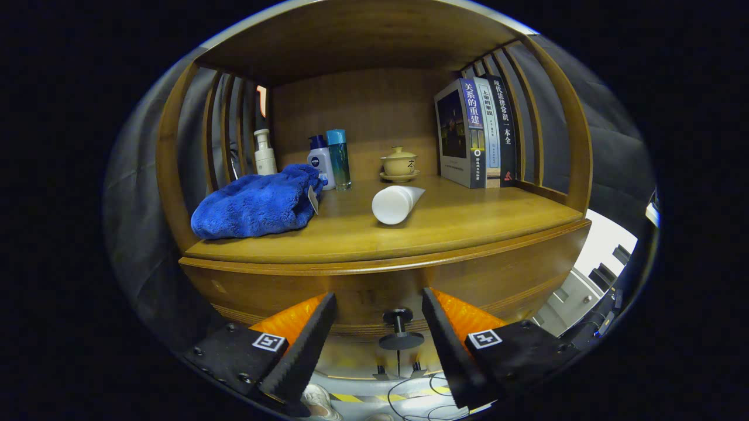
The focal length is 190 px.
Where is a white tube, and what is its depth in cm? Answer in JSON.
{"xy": [394, 200], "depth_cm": 19.1}
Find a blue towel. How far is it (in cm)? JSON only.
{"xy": [261, 206], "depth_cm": 18.5}
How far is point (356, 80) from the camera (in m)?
0.37
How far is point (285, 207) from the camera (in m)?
0.19
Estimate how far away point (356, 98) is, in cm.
39.9
